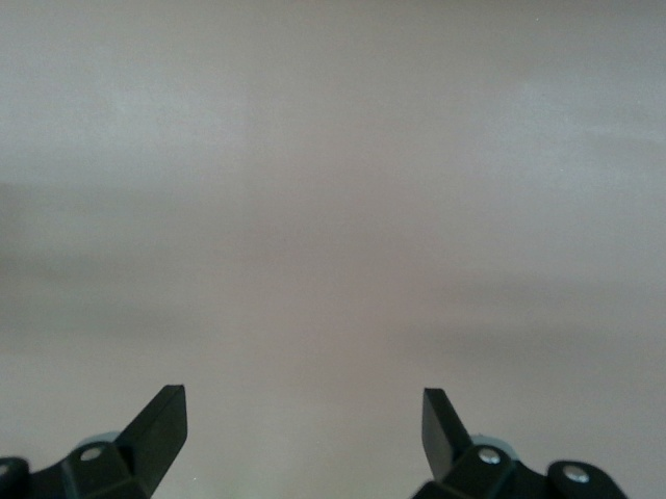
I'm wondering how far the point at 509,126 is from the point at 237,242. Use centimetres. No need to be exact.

Around 40 cm.

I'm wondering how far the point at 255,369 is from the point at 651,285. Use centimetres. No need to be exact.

Around 58 cm.

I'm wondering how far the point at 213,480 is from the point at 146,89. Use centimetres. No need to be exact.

Around 58 cm.

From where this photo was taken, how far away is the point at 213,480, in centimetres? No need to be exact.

Around 62 cm.

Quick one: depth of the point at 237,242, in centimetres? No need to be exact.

Around 56 cm.

